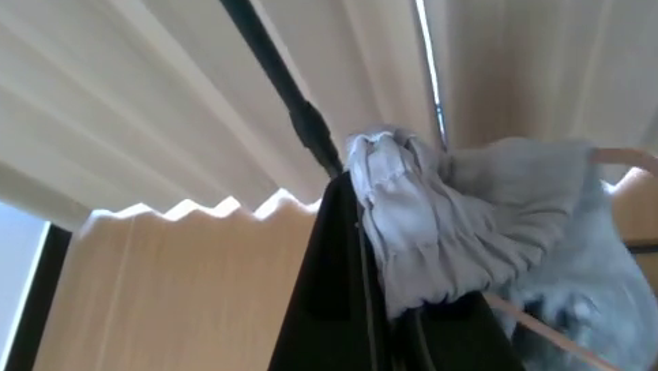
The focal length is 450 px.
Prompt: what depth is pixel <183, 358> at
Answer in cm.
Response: That's 125.8 centimeters.

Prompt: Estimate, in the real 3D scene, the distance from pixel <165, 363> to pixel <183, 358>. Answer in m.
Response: approx 0.060 meters

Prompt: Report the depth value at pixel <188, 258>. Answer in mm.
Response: Maybe 1385 millimeters.

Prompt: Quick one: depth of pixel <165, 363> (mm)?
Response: Roughly 1269 millimeters.

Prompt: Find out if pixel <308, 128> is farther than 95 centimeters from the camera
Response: No.

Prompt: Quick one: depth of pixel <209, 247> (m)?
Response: Pixel <209, 247> sits about 1.376 meters away.

